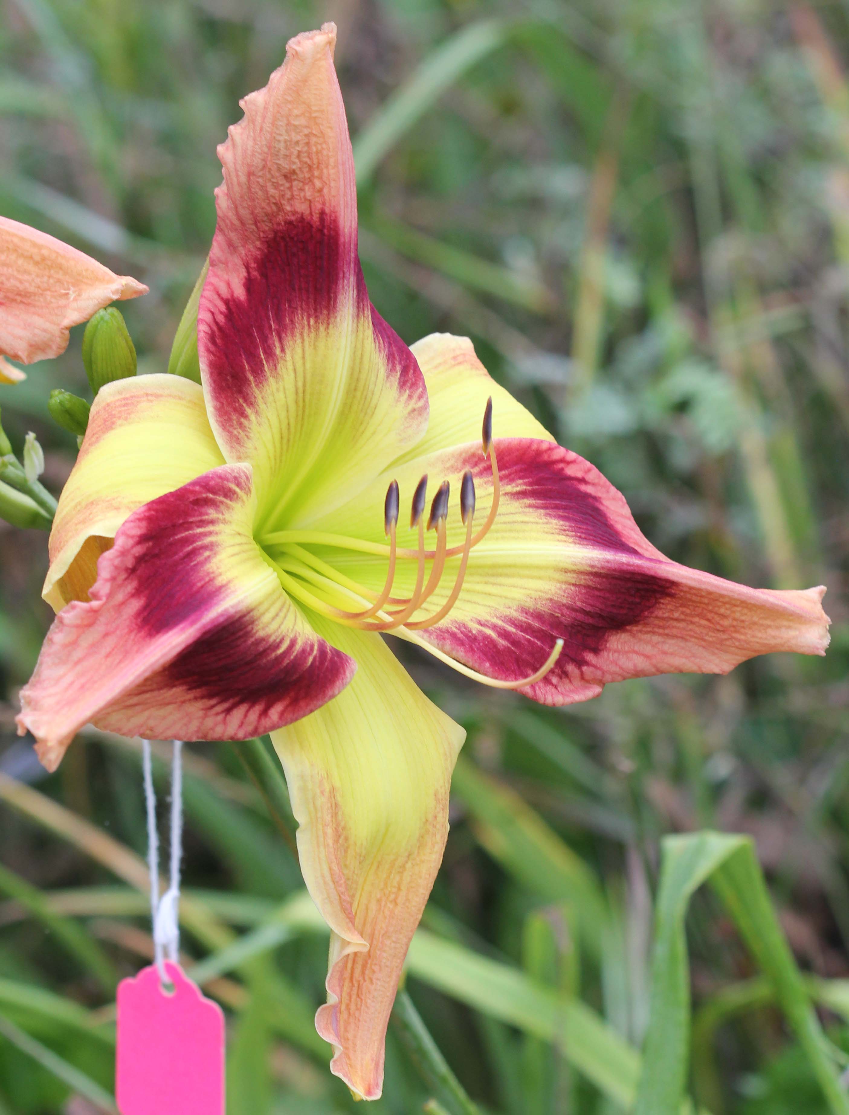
> i wonder if the textured petal at pixel (579,582) is wider than 5.9 centimeters
Return a boolean.
False
> To grasp the white string tie, what opening width is needed in cm?
0.6 centimeters.
